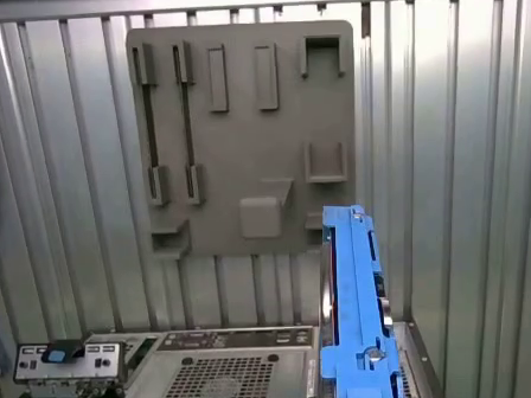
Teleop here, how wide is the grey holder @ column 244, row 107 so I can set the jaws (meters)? 0.205 m.
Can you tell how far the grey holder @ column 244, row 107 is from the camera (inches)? 17.3 in.
